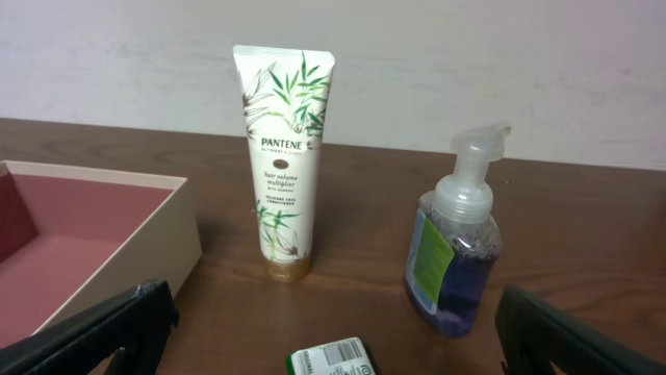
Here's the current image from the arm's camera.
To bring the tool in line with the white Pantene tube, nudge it left.
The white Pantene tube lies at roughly 26.7 centimetres from the camera.
